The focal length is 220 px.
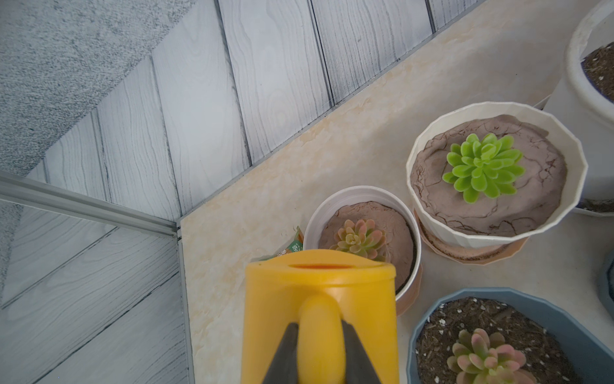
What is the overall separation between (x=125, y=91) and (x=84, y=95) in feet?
0.167

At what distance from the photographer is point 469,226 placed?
0.199 m

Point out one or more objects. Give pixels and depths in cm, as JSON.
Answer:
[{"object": "succulent", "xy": [360, 239], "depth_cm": 23.9}]

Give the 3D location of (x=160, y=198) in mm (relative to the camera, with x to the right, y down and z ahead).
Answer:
(-338, 16, 520)

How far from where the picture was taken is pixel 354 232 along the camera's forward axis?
24.6 centimetres

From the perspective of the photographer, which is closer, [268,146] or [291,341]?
[291,341]

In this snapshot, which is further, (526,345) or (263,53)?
(263,53)

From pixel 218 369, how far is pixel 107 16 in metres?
0.512

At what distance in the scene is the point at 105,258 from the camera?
0.439 metres

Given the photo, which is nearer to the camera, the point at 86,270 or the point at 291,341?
the point at 291,341

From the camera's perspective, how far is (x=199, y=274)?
47.5 cm

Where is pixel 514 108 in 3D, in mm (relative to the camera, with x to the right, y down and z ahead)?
(207, -78, 218)

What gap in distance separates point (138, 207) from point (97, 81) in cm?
27.1

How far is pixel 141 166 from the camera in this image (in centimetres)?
44.4

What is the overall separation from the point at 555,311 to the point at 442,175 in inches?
5.12

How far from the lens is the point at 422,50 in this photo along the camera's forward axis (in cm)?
43.1

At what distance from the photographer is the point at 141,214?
0.525 meters

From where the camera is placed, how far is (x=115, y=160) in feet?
1.374
